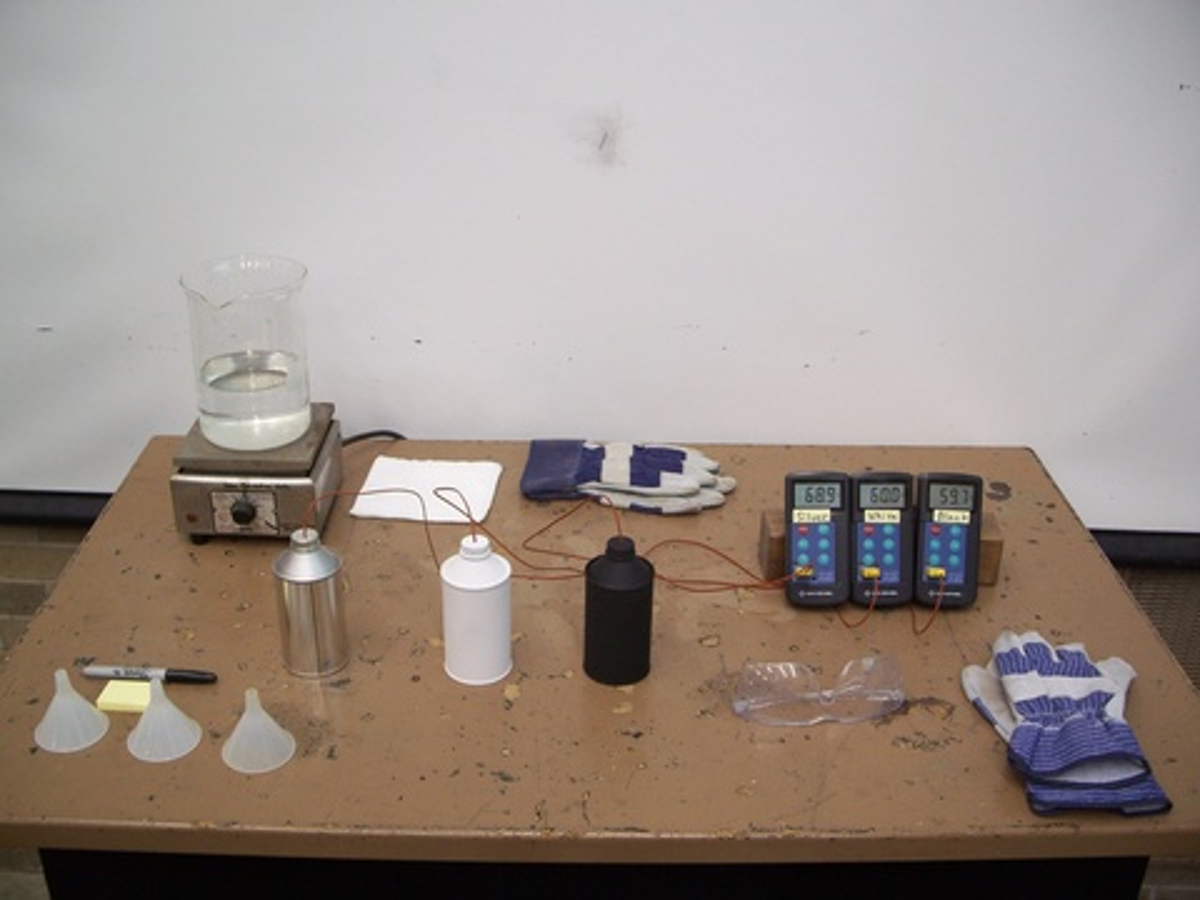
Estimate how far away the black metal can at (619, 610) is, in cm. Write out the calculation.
Opposite edges: (620, 534), (618, 686)
Physical size ~ 15.1 cm
Size in the image = sqrt((620 - 618)**2 + (686 - 534)**2) = 152 px
Focal length ~ 1280 px
Depth = focal length * physical size / size in the image = 1280 * 15.1 / 152 = 127.2 cm
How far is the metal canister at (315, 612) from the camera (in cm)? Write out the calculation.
Opposite edges: (303, 527), (319, 678)
Physical size ~ 15.1 cm
Size in the image = sqrt((319 - 303)**2 + (678 - 527)**2) = 152 px
Depth = focal length * physical size / size in the image = 1280 * 15.1 / 152 = 127.2 cm
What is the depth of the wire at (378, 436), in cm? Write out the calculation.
Opposite edges: (342, 442), (405, 435)
Physical size ~ 8.5 cm
Size in the image = sqrt((405 - 342)**2 + (442 - 435)**2) = 63 px
Depth = focal length * physical size / size in the image = 1280 * 8.5 / 63 = 172.7 cm
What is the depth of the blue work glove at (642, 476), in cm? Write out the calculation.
Opposite edges: (522, 472), (736, 486)
Physical size ~ 27.7 cm
Size in the image = sqrt((736 - 522)**2 + (486 - 472)**2) = 214 px
Depth = focal length * physical size / size in the image = 1280 * 27.7 / 214 = 165.7 cm
